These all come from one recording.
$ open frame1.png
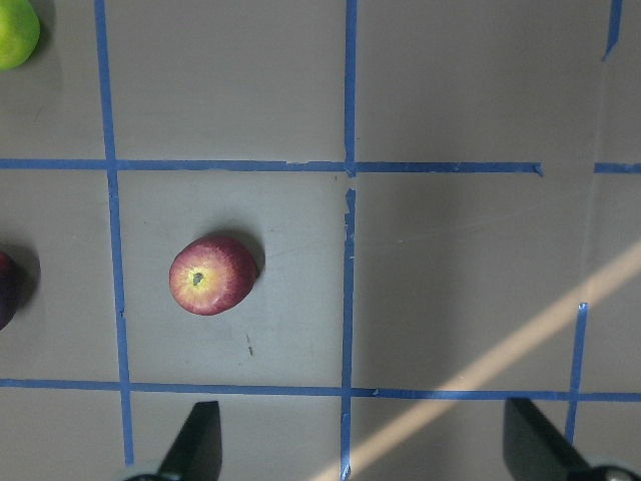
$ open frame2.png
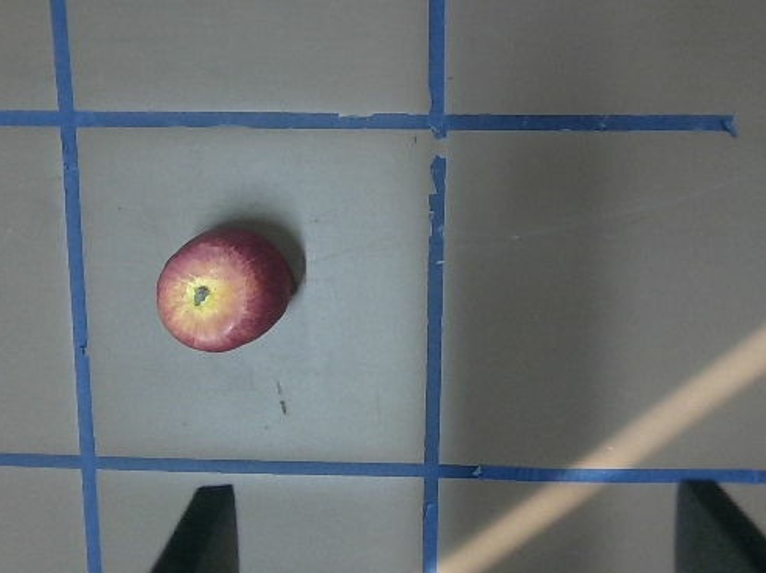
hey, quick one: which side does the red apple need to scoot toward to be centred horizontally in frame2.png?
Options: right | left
right

